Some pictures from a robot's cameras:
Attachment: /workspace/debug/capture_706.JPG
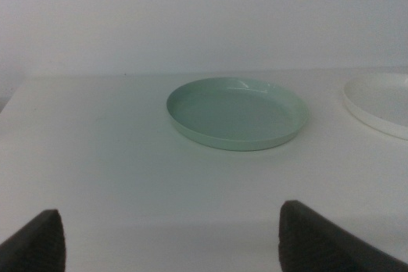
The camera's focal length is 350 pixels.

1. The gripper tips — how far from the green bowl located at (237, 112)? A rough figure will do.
approx. 0.40 meters
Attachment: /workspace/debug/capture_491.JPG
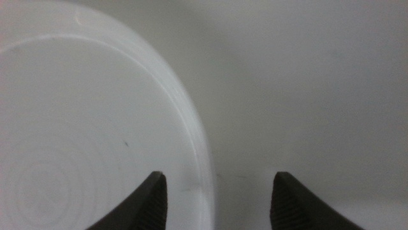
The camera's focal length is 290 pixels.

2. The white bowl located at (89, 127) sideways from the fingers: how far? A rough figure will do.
left 0.07 meters
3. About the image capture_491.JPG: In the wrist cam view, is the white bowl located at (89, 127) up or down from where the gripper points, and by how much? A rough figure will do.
up 0.01 meters
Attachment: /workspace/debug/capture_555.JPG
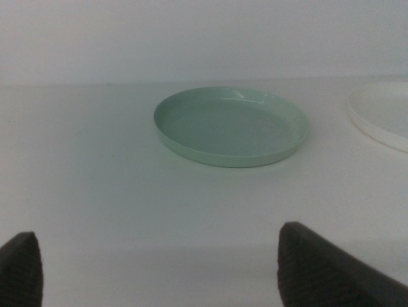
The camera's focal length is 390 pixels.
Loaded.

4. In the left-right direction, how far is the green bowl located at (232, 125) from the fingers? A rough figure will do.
right 0.10 meters
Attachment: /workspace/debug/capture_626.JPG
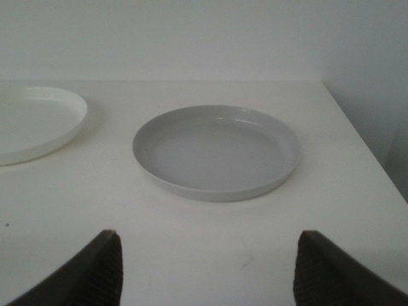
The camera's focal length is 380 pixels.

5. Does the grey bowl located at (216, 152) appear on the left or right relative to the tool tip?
right
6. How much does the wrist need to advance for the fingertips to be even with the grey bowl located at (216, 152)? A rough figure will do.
approx. 0.32 meters
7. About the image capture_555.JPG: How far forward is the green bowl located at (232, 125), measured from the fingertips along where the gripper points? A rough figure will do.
approx. 0.38 meters
